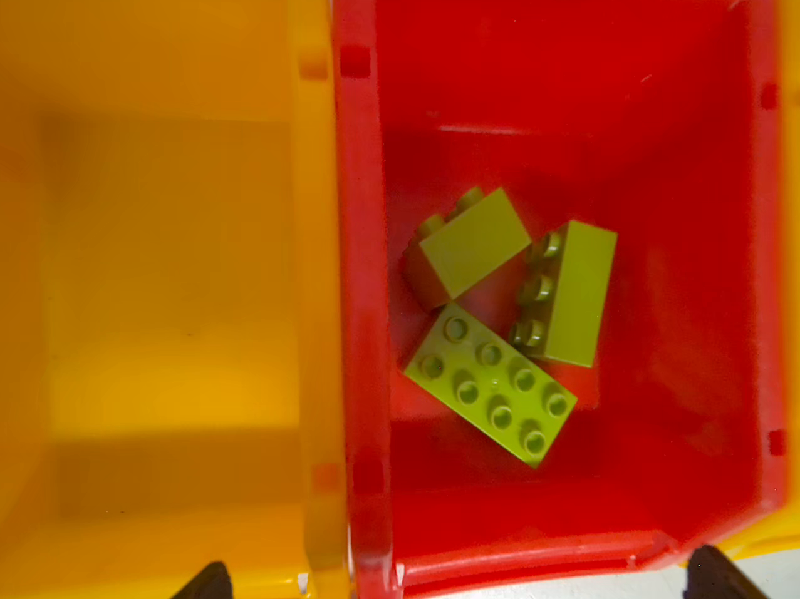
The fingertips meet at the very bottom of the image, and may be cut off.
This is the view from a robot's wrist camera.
Operator: displacement to the red container at (666,178), fingertip origin, gripper axes
a) 0.084 m left; 0.073 m down; 0.089 m forward
b) 0.084 m right; 0.073 m up; 0.089 m forward
c) 0.084 m right; 0.073 m down; 0.089 m forward
d) 0.084 m left; 0.073 m up; 0.089 m forward
Robot: b
